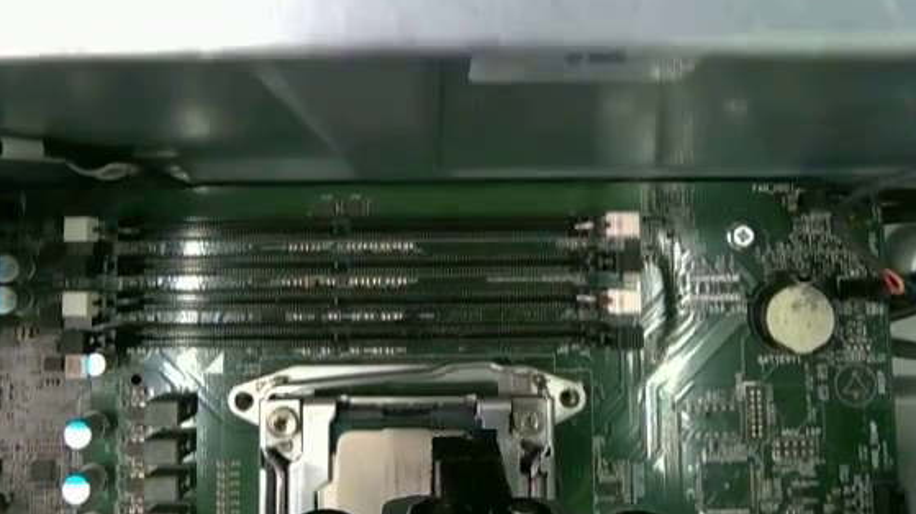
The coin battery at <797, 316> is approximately 2.4 centimeters in width.
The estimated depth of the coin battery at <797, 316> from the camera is 18.4 centimeters.
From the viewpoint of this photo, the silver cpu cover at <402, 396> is 18.3 centimeters away.
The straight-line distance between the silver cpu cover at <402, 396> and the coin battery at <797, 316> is 11.5 centimeters.
